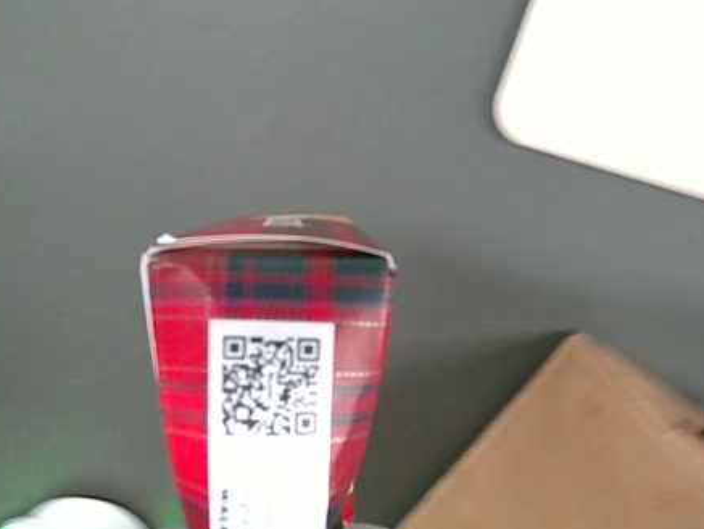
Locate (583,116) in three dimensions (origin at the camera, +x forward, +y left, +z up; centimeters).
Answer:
(54.0, -19.4, 12.4)

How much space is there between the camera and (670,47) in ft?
1.715

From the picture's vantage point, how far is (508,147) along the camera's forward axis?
55.2 centimetres

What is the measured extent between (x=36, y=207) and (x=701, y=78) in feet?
1.930

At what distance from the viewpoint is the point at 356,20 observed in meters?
0.516

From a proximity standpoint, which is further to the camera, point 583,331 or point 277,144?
point 583,331

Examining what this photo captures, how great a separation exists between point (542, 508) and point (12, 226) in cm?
53.3

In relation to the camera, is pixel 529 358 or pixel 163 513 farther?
pixel 163 513

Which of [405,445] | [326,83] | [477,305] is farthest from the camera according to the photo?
[405,445]

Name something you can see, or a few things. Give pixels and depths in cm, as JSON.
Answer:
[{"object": "box", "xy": [266, 379], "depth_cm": 9.6}]

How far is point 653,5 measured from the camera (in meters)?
0.513

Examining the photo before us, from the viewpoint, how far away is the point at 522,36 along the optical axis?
51.9cm

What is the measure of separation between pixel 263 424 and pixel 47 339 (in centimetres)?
59.7

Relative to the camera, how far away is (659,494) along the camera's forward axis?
0.414m

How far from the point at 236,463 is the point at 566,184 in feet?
1.703

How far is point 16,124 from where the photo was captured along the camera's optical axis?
1.773 ft

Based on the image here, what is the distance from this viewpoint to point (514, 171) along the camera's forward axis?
1.836 ft

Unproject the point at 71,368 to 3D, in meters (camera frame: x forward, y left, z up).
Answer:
(0.625, 0.289, -0.107)
